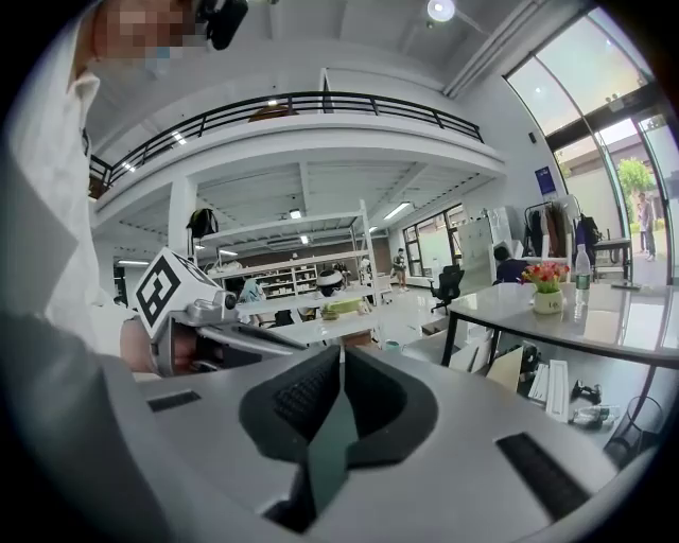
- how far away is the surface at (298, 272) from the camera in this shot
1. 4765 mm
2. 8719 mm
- 1.
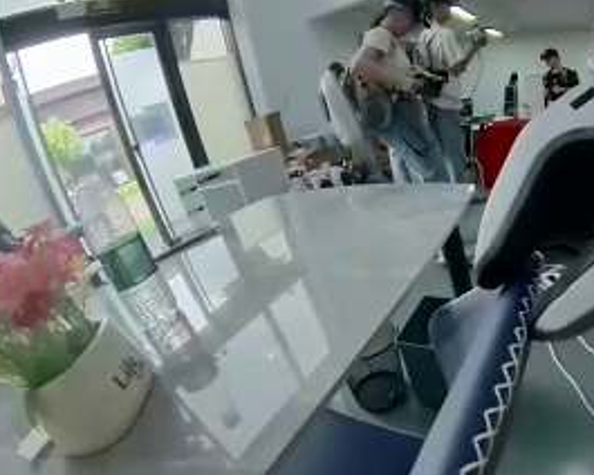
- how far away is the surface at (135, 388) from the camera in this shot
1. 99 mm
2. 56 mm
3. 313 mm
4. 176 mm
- 3.
